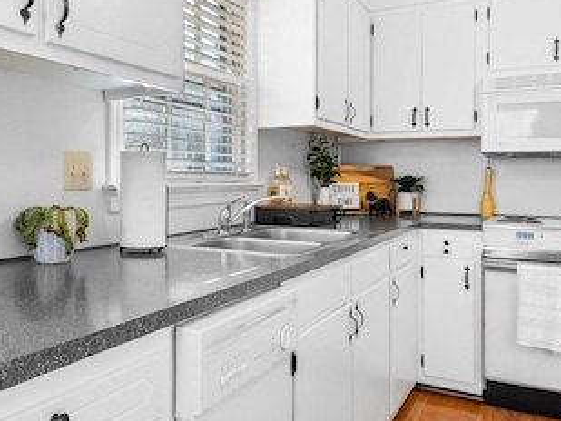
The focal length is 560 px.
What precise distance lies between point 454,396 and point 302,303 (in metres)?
1.95

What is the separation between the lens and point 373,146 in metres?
3.95

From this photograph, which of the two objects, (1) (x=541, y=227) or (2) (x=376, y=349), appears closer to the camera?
(2) (x=376, y=349)

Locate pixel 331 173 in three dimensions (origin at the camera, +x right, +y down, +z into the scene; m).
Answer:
(0.28, -0.22, 3.34)

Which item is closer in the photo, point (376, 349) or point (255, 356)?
point (255, 356)

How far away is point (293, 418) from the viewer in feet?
5.29

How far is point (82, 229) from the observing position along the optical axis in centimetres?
157

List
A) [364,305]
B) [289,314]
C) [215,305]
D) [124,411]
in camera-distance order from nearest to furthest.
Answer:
[124,411] < [215,305] < [289,314] < [364,305]

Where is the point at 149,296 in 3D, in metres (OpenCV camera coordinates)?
(-0.27, 0.18, 1.15)

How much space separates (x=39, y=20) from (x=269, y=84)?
5.81 ft

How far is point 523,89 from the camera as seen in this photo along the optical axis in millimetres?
3186

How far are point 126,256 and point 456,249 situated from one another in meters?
2.04

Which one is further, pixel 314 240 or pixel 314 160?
pixel 314 160

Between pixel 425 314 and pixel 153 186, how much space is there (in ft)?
6.65

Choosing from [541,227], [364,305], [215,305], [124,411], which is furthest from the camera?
[541,227]

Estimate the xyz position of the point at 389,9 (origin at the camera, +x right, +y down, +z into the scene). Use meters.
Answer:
(0.67, -1.27, 3.58)

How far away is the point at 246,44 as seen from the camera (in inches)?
110

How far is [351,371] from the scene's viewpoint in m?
2.11

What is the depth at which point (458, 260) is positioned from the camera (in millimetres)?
3155

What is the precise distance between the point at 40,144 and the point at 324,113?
160 centimetres

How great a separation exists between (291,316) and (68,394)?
31.2 inches

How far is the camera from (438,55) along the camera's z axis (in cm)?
348

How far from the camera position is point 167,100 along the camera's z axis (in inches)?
87.3
